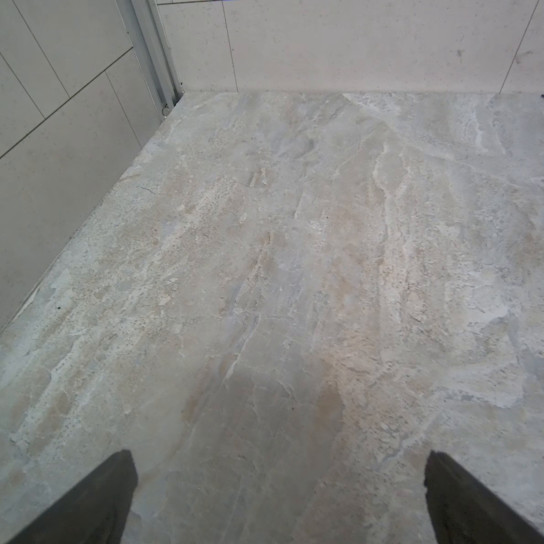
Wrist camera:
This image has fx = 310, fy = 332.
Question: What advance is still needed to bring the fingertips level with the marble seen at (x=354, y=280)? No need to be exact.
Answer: 4in

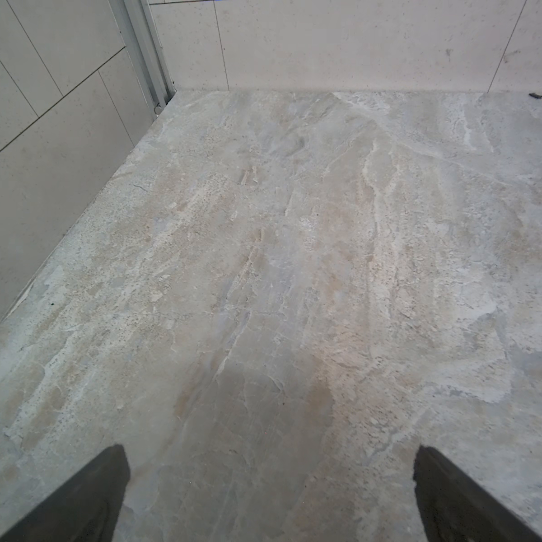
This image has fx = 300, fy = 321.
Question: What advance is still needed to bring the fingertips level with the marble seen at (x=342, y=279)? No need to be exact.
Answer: 4in

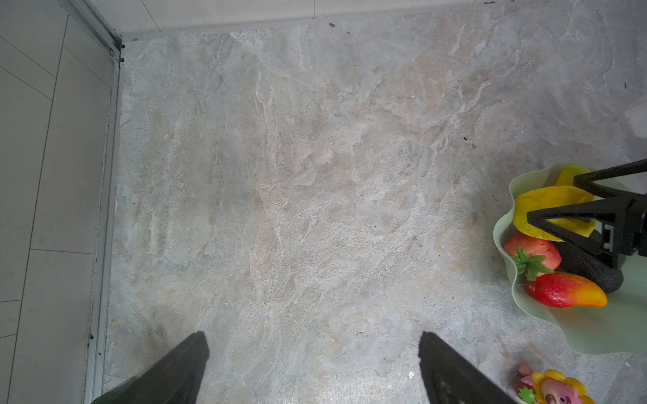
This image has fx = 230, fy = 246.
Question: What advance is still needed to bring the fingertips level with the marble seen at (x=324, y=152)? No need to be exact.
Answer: 12in

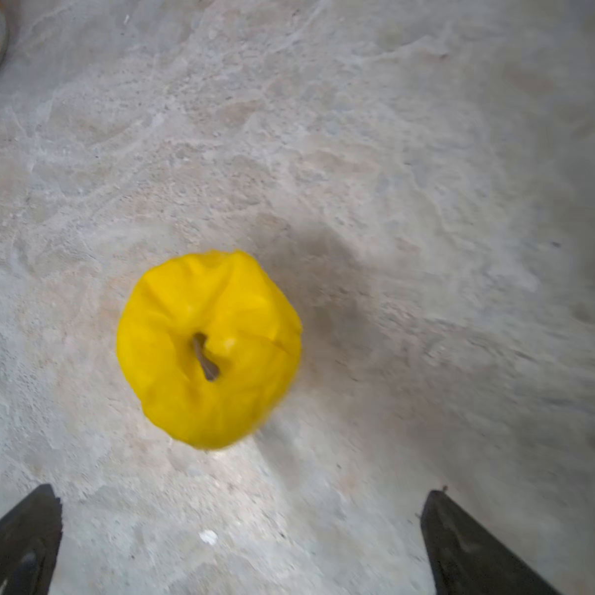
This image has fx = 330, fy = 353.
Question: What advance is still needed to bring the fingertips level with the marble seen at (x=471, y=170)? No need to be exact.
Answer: 4in

